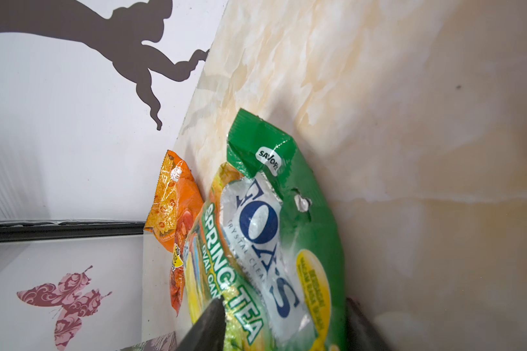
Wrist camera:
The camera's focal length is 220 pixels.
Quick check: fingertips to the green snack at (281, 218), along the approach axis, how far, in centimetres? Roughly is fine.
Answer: about 3 cm
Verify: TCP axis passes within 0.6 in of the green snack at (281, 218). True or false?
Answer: false
